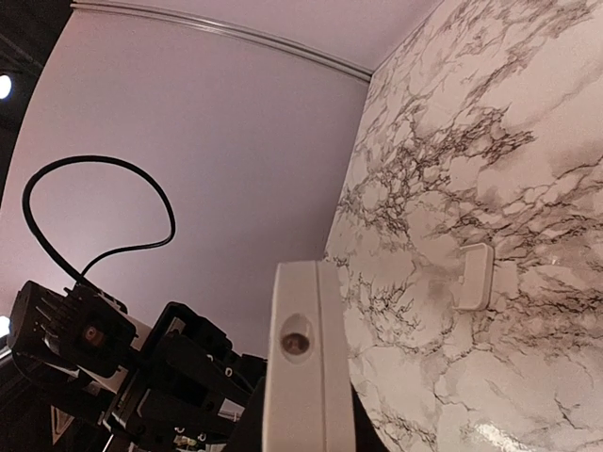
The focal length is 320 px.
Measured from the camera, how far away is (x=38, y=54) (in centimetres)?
190.2

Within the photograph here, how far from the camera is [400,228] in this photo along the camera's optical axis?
0.409 meters

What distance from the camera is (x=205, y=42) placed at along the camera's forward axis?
0.779 m

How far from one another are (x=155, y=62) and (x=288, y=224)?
574 millimetres

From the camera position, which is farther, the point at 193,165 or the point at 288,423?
the point at 193,165

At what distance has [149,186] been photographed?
754 mm

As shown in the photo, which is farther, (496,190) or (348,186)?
(348,186)

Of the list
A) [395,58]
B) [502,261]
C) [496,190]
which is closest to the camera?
[502,261]

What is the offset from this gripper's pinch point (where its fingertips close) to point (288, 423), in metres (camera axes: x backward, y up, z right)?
(0.048, 0.019, -0.003)

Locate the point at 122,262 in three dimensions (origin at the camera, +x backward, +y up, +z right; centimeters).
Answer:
(-74.1, -9.7, -43.6)

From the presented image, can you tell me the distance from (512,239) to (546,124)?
98 millimetres

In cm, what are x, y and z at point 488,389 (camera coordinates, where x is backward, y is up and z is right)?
(-18.6, -12.1, 14.2)

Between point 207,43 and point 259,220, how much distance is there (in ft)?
1.679

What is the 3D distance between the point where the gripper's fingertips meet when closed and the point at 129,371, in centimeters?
13.8

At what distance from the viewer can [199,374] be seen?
0.161 m

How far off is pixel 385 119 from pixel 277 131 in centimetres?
31.4

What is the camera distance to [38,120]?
694 mm

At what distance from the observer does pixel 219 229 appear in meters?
0.780

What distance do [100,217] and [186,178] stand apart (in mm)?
251

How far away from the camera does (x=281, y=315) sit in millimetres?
64

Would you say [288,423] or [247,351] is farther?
[247,351]

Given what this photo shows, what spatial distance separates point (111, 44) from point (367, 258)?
2.908 ft

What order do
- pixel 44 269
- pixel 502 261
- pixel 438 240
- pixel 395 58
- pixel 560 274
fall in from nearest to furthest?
pixel 560 274 → pixel 502 261 → pixel 438 240 → pixel 395 58 → pixel 44 269

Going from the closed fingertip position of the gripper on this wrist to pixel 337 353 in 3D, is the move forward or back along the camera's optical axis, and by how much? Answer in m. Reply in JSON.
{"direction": "back", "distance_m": 0.036}

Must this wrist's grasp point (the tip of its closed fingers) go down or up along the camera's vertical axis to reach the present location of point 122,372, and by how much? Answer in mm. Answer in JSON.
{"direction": "down", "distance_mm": 43}

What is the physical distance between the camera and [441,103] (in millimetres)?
380

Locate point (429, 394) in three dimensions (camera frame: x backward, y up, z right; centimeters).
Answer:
(-24.8, -15.3, 12.1)
